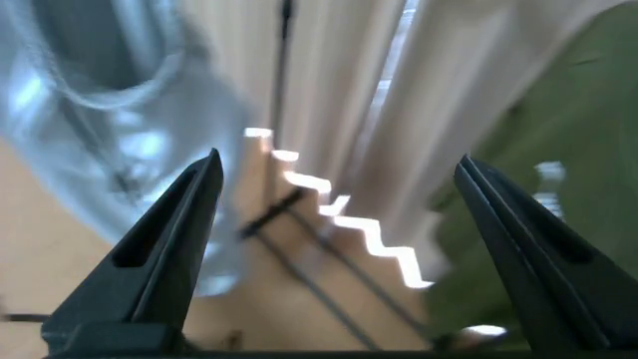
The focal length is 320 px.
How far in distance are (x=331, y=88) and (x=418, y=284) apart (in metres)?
0.731

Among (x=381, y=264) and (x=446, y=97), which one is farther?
(x=381, y=264)

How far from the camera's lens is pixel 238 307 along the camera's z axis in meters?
1.038

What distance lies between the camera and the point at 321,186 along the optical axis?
1.314 metres

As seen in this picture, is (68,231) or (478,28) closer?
(478,28)

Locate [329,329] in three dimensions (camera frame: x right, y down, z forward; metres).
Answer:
(0.038, 0.472, 1.022)

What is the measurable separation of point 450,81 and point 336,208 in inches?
26.14

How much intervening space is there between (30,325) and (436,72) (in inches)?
52.68

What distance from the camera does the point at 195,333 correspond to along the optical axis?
986 millimetres

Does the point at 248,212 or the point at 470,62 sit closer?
the point at 470,62

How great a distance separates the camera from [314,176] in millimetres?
1329

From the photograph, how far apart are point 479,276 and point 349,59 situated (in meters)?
0.608

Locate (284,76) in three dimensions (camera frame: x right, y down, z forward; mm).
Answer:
(-107, -340, 1065)

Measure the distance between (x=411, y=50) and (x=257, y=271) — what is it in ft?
2.706

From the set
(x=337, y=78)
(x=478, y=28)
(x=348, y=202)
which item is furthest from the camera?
(x=348, y=202)

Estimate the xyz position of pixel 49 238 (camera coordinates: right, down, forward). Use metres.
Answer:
(-0.942, 0.207, 1.129)

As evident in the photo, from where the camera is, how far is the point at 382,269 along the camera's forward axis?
1.149m

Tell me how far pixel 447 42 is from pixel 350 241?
0.743 metres

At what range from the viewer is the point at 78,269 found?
3.522ft

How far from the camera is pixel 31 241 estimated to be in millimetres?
1116

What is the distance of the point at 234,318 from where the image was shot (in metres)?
1.017

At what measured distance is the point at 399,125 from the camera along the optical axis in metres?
0.912

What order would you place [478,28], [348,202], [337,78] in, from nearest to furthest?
[478,28] → [337,78] → [348,202]
